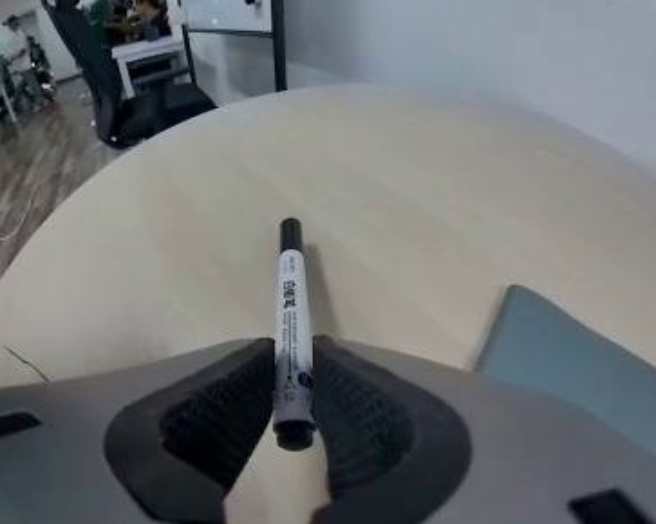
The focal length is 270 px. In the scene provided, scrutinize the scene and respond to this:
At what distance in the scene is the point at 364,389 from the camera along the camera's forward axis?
0.282ft

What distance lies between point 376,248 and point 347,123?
264 millimetres

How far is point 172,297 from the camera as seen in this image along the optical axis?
0.608 feet

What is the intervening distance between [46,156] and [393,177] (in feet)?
11.06

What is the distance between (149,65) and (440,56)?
205.0 centimetres

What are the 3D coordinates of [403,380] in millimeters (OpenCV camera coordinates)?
(24, 37, 84)

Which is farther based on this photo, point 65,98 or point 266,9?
point 65,98

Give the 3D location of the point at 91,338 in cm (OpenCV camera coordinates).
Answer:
(-16.4, 6.3, 15.5)

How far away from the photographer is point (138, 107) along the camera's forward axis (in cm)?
101.2

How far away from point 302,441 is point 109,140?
1439 millimetres

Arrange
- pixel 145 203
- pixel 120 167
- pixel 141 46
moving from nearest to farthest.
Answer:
pixel 145 203 → pixel 120 167 → pixel 141 46

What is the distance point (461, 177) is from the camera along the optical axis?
0.30 metres

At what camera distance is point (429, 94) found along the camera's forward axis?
0.53 metres

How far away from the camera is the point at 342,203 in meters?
0.26

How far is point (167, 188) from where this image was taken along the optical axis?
0.878ft

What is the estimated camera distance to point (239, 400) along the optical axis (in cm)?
9.1

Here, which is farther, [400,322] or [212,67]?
[212,67]

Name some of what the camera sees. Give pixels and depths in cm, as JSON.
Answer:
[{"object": "marker", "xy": [291, 317], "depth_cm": 12.9}]
